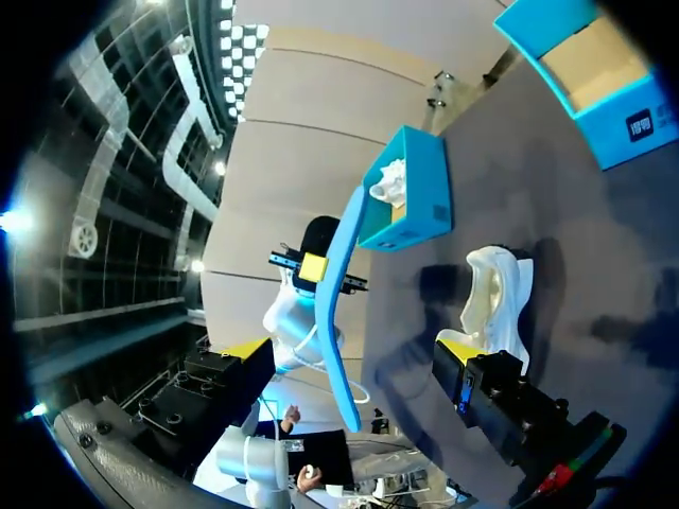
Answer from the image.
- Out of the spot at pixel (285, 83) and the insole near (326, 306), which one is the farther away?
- That would be the spot at pixel (285, 83).
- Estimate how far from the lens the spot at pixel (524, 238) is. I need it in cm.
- The depth is 32.0 cm.
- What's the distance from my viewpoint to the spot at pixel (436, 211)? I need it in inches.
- It's roughly 20.7 in from the lens.
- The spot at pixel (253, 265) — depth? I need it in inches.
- Depth: 65.4 in.
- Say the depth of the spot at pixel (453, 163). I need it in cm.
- Its depth is about 53.7 cm.
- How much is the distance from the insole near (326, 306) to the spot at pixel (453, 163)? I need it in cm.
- They're about 55.7 cm apart.
